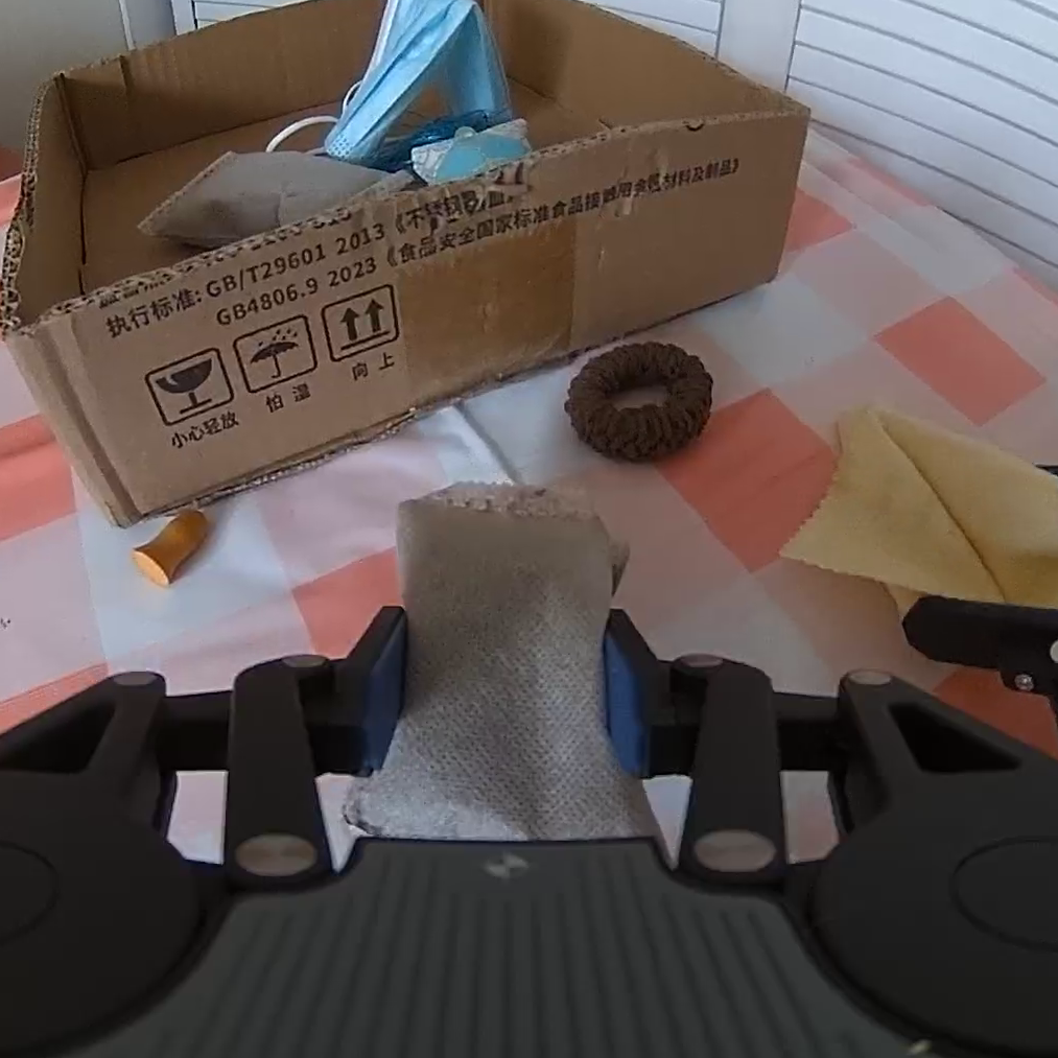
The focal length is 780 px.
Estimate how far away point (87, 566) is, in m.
0.20
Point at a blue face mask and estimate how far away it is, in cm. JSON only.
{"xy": [436, 39], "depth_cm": 28.2}
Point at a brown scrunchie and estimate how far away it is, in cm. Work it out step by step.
Pixel: (644, 430)
Edge pixels: (567, 401), (710, 401)
Size in pixels = 710 - 567 = 143 px
Actual size ≈ 4.4 cm
Depth = focal length * actual size / size in pixels = 780 * 4.4 / 143 = 24.0 cm
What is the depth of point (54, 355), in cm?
16.2
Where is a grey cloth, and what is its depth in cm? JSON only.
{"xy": [511, 571], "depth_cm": 15.0}
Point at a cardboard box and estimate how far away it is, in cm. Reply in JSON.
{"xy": [186, 374], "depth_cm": 18.5}
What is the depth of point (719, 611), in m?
0.20
